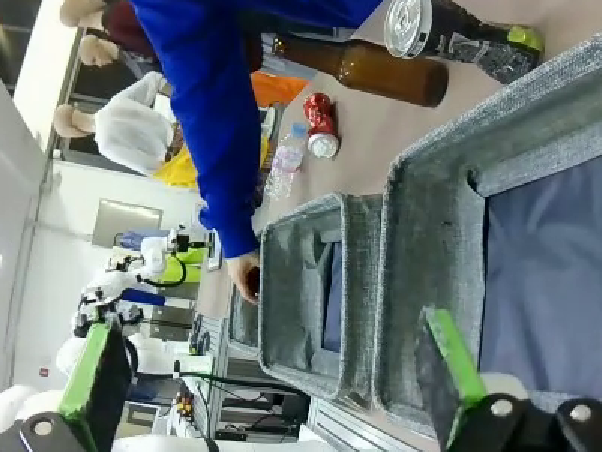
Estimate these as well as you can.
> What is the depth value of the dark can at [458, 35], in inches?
15 inches
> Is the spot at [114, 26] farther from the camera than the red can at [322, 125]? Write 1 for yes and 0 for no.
1
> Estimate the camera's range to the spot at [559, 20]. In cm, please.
39 centimetres
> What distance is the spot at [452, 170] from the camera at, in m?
0.48 metres
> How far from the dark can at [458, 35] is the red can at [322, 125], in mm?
526 millimetres
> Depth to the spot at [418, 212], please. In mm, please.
482 millimetres
